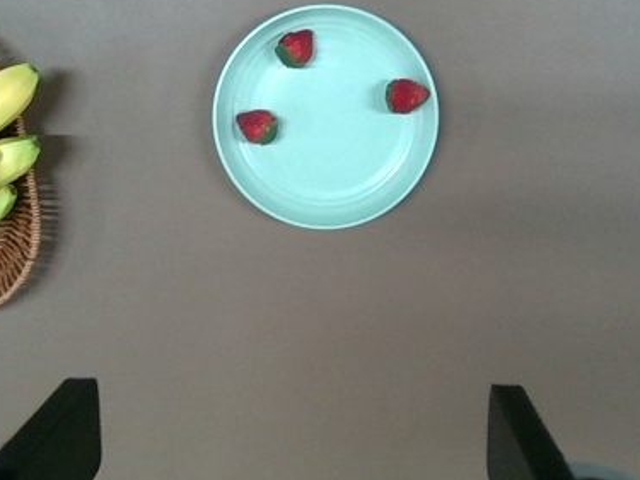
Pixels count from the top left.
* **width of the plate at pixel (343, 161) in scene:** 198 mm
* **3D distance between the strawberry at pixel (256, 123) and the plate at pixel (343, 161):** 89 mm
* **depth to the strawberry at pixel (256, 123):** 582 mm
